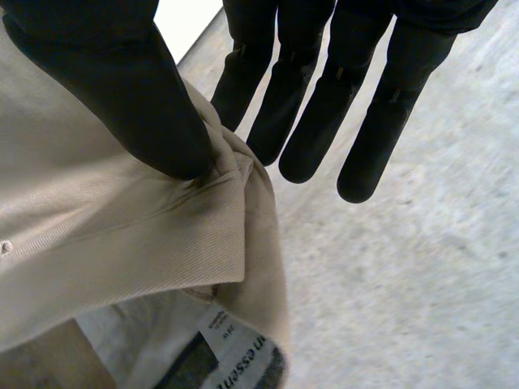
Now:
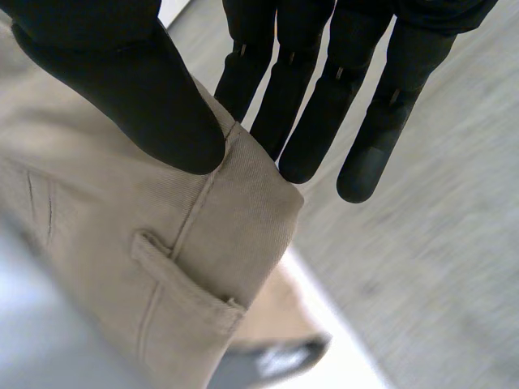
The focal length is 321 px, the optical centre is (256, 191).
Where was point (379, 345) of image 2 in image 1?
out of view
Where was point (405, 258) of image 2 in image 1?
[290, 350]
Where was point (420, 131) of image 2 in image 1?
[289, 250]
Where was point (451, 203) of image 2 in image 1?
[314, 305]
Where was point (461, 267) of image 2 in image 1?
[325, 353]
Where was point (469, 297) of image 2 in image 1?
[333, 377]
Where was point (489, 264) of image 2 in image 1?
[342, 350]
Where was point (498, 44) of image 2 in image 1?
[330, 185]
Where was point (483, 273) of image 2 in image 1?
[340, 357]
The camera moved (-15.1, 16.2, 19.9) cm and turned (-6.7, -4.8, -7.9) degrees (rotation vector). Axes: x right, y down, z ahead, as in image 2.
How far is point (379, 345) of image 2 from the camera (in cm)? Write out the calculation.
Same point in image 1: out of view, so can't triangulate
Estimated depth: about 50.4 cm
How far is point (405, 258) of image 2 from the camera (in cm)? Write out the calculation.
Same point in image 1: (290, 350)
Lens distortion: small
Without the rotation = (290, 350) rotated by (6.7, 4.8, 7.9) degrees = (296, 312)
Parallax in x = 296 - 405 = -109 px
Pixels from centre = 296 - 256 = 40 px
Depth = (focal length * move right - pixels from centre * move ahead) / parallax = (321 * (-15.1) - 40 * 19.9) / (-109) = (-4847.1 - 796) / (-109) = -5643.1 / (-109) = 51.8 cm
